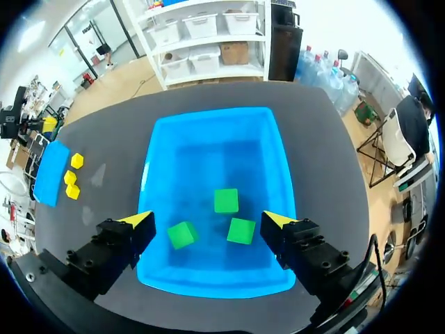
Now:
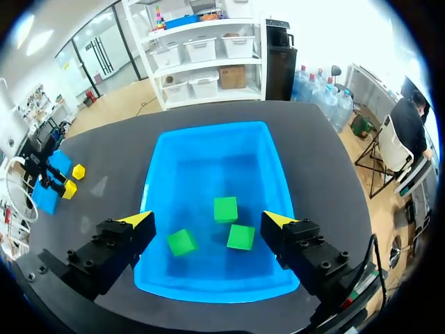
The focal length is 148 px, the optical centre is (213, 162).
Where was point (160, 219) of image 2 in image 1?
[160, 210]
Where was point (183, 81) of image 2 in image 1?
[182, 58]
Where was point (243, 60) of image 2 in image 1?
[245, 37]
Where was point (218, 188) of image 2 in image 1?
[218, 178]
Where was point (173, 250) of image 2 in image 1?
[173, 242]
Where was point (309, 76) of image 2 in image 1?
[314, 56]
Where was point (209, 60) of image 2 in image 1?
[210, 37]
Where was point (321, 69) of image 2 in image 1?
[327, 52]
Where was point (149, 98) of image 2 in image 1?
[148, 75]
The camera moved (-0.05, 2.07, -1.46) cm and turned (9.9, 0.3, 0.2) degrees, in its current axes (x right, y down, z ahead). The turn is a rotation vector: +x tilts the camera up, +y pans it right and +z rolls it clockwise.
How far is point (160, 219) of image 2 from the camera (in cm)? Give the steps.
Match in image 1: (160, 210)
Lens distortion: too large to triangulate
Depth by eye ≈ 18.8 cm
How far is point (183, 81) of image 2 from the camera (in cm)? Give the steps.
Match in image 1: (182, 58)
Lens distortion: too large to triangulate
Depth by eye ≈ 129.2 cm
